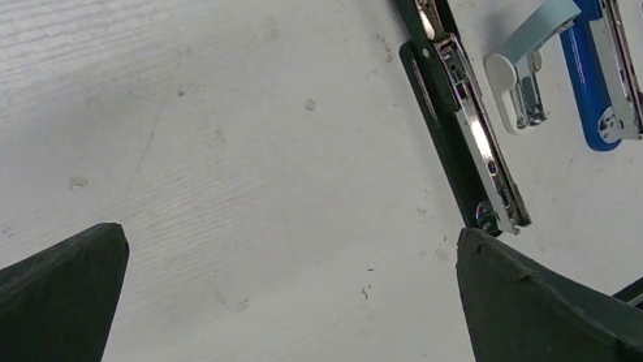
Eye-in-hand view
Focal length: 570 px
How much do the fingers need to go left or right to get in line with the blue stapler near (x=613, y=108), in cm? Just about 23 centimetres right.
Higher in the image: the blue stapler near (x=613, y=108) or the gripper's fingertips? In the image, the blue stapler near (x=613, y=108) appears higher than the gripper's fingertips.
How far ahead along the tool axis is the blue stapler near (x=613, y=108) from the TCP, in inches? 9 inches in the pointing direction.
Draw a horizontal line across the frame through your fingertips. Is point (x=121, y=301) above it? No.
